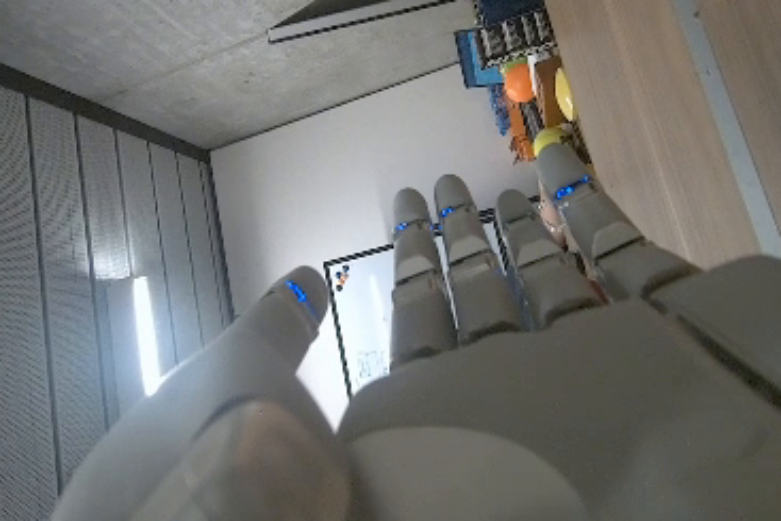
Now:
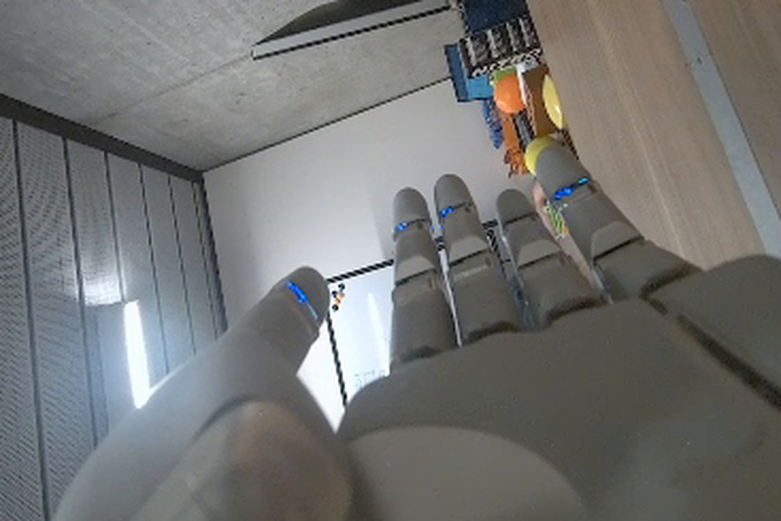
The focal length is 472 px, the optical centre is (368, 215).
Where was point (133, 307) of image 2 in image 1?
[142, 282]
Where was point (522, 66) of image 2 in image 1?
[534, 58]
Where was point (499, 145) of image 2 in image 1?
[505, 132]
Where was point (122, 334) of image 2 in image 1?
[132, 310]
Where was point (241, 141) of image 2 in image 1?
[248, 121]
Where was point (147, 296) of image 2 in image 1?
[156, 272]
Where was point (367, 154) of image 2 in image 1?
[373, 137]
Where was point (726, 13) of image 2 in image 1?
[734, 34]
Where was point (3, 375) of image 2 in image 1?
[17, 344]
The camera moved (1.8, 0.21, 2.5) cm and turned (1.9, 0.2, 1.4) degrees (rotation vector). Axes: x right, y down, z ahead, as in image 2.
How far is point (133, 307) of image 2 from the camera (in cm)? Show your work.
In image 1: (142, 282)
Lens distortion: small
With the camera's turn undone = (142, 282) rotated by (-1.9, -0.2, -1.4) degrees = (141, 304)
Disparity in x = 141 - 133 = 8 px, too small to triangulate
Depth by eye: about 177.1 cm
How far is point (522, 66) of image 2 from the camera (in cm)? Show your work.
In image 1: (534, 58)
Lens distortion: small, but non-square pixels can throw off triangulation
Depth by eye: about 78.4 cm
